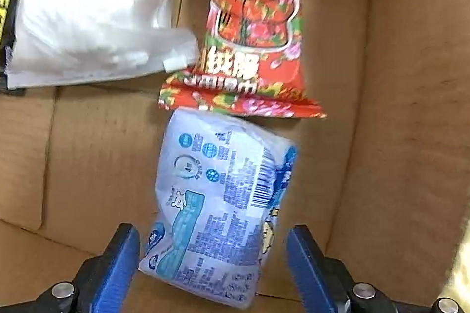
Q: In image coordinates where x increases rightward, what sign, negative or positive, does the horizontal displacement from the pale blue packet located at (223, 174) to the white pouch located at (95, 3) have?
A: negative
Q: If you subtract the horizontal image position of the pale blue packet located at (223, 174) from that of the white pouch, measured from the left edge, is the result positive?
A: no
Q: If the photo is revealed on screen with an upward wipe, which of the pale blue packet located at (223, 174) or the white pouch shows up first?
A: the pale blue packet
